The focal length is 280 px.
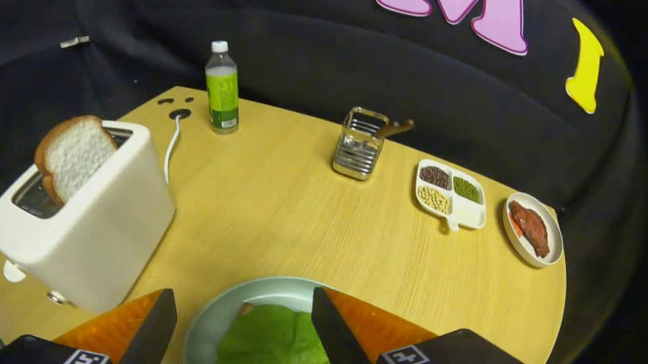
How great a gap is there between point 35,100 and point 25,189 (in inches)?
26.80

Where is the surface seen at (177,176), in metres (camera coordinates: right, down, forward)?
(-0.247, -0.012, 0.425)

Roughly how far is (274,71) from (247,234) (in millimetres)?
478

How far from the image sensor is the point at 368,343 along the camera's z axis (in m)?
0.09

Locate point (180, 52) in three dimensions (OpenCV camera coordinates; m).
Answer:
(-0.383, -0.438, 0.635)

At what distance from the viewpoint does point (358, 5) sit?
1.543 ft

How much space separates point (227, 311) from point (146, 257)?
0.419 ft

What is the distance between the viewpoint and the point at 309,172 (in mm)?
490

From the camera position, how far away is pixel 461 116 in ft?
1.91

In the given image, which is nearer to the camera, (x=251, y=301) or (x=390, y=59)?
(x=251, y=301)

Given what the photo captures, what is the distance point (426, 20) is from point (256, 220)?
1.822ft

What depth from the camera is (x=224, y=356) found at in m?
0.21

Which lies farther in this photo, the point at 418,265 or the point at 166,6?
the point at 166,6

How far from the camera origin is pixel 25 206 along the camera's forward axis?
0.474ft

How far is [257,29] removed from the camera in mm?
555

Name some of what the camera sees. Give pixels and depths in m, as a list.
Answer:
- white bread slice (74, 156): 0.172 m
- pale round plate (207, 344): 0.217 m
- cream toaster (96, 225): 0.176 m
- green lettuce leaf (276, 359): 0.217 m

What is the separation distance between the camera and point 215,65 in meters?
0.45
